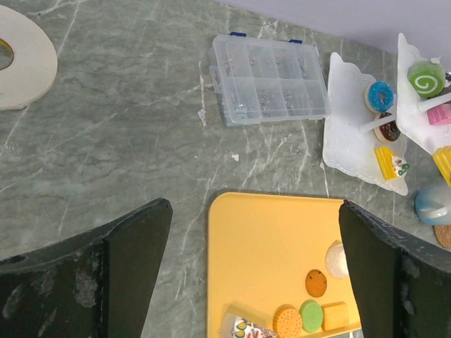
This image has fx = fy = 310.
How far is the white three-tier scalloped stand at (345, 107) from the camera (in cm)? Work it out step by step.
Real span ≈ 26.4 cm
Endpoints: (331, 57), (367, 182)
Span in the image = √((367 - 331)² + (182 - 57)²) = 130 px
Distance = focal length · real span / span in the image = 310 · 26.4 / 130 = 63.0 cm
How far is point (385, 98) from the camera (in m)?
0.666
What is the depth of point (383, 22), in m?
0.656
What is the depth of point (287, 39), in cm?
58.9
